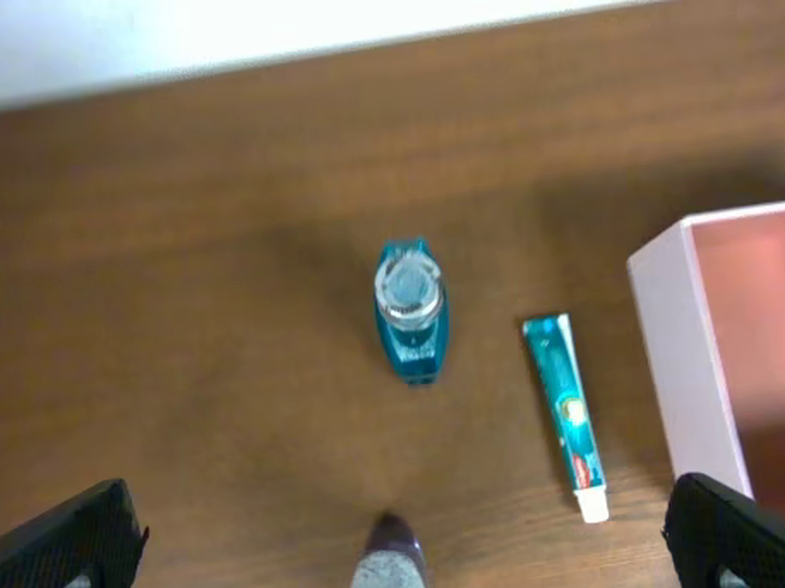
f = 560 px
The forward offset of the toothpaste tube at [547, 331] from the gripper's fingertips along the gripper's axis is 29.4 cm.
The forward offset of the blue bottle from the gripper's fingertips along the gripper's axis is 15.8 cm.
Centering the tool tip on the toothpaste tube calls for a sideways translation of 10.2 cm right.
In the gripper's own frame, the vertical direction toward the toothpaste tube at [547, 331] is down.
